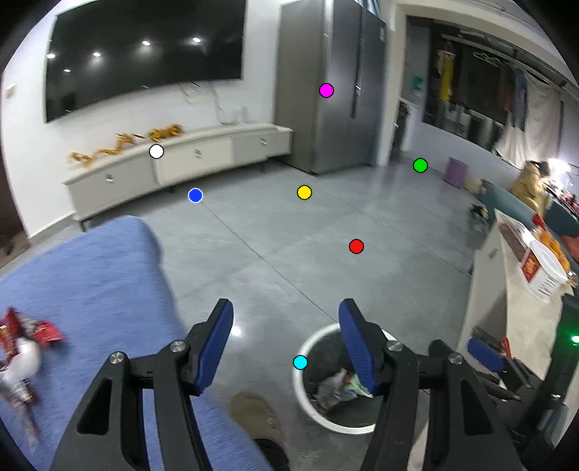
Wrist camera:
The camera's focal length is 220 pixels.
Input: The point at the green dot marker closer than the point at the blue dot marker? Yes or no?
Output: No
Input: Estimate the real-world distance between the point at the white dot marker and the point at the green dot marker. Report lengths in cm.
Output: 350
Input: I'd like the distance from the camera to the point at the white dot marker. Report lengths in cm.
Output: 115
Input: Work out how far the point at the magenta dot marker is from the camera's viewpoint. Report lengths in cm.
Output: 139
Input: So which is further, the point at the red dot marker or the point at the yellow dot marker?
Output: point at the yellow dot marker
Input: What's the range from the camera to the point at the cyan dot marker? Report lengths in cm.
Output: 38
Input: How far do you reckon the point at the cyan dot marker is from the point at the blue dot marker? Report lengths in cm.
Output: 139
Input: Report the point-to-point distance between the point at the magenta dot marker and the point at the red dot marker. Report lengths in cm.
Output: 122
